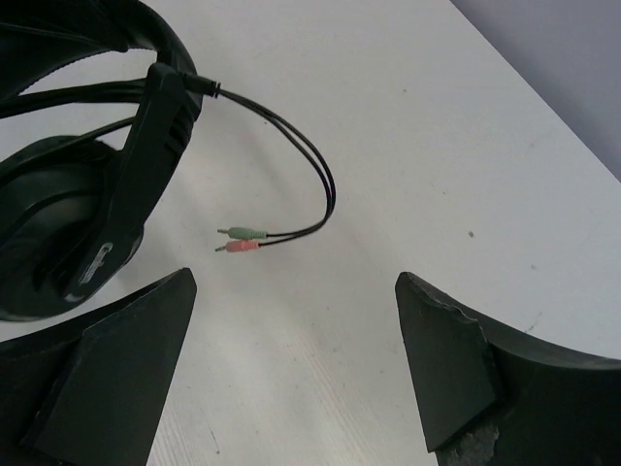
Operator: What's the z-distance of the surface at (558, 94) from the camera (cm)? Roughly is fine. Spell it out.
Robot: fifty centimetres
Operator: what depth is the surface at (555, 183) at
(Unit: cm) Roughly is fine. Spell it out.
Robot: forty-five centimetres
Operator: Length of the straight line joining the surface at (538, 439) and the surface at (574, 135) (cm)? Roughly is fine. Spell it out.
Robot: fifty-five centimetres
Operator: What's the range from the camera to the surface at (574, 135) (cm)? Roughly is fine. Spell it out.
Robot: forty-nine centimetres
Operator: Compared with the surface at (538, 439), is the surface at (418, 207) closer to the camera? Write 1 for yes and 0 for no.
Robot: 0
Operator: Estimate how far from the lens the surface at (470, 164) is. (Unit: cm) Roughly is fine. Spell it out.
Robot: forty-five centimetres
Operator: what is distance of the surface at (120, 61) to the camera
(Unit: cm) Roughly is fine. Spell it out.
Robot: forty-seven centimetres
